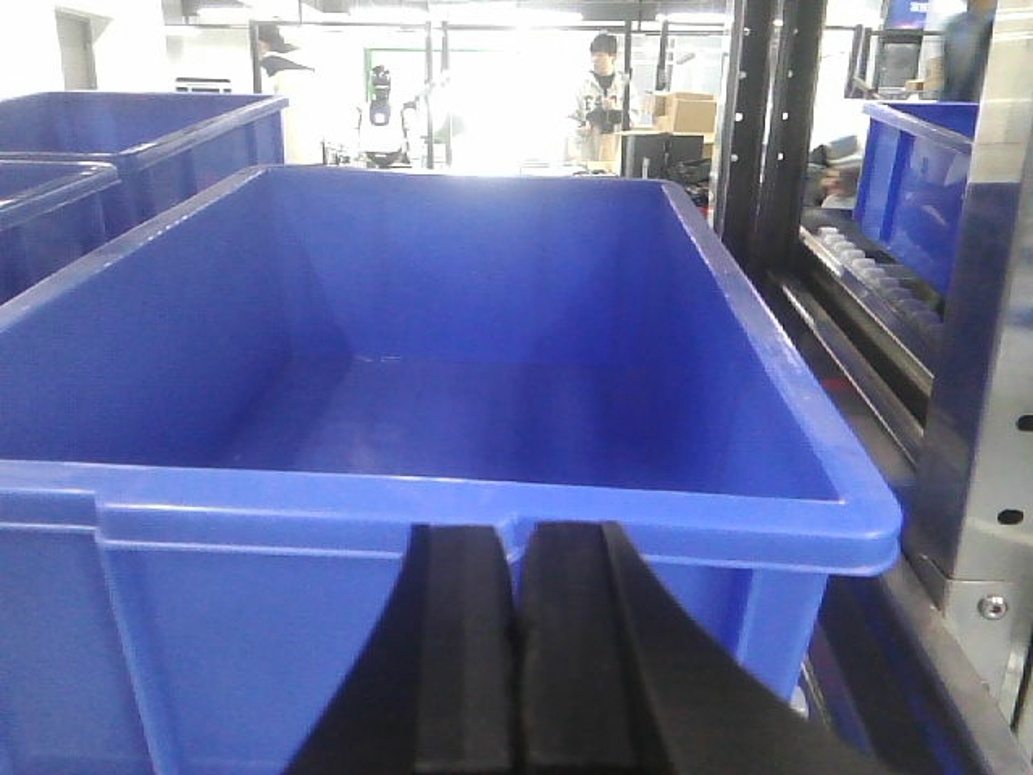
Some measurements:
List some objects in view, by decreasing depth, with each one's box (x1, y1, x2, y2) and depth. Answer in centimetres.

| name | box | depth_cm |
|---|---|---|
| blue plastic bin | [854, 102, 978, 294] | 93.1 |
| blue plastic bin | [0, 92, 286, 236] | 75.3 |
| blue plastic bin | [0, 161, 118, 304] | 58.3 |
| blue plastic bin | [0, 166, 899, 775] | 57.3 |

